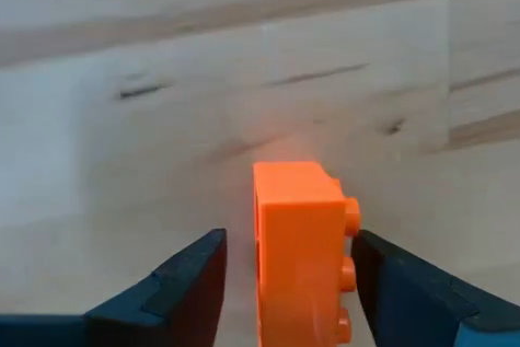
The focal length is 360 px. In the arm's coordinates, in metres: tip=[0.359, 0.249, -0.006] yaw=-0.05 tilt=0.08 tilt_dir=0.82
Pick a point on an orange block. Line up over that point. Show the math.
Orange block: pixel (300, 264)
Going straight down, the gripper lands at: (295, 247)
Gap right in the image: about -0.002 m
Gap up in the image: about 0.009 m (as if seen from straight overhead; perspective puts the point's pixel below the landing spot)
Image right, in the arm's axes = (cos(yaw), sin(yaw)) = (cos(-0.05), sin(-0.05)) = (0.999, -0.050)
Image up, in the arm's axes = (-sin(yaw), cos(yaw)) = (0.050, 0.999)
Move = gap right * image right + gap up * image up = -0.002 * (0.999, -0.050) + 0.009 * (0.050, 0.999) = (-0.002, 0.009) m
New position = tip + move = (0.359, 0.249) + (-0.002, 0.009) = (0.357, 0.258) m
Distance to move = sqrt((-0.002)^2 + 0.009^2) = 0.009 m
Lined up already (within 0.02 m)? 0.009 < 0.02, so yes
